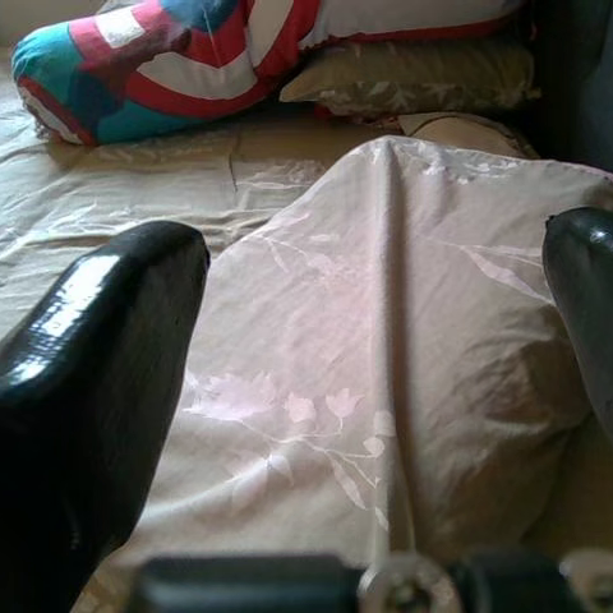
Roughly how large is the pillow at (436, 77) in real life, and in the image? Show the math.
True size ≈ 40.1 cm
Edge pixels: (287, 84), (533, 73)
Apparent size = √((533 − 287)² + (84 − 73)²) = 246 px
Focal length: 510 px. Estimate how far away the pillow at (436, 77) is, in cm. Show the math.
Depth = focal length × true size / apparent size = 510 × 40.1 / 246 = 83.1 cm
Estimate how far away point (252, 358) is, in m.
0.39
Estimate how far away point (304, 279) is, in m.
0.47
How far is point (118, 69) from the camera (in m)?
0.81
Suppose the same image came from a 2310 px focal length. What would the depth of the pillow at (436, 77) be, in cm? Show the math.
Depth = focal length × true size / apparent size = 2310 × 40.1 / 246 = 376.5 cm
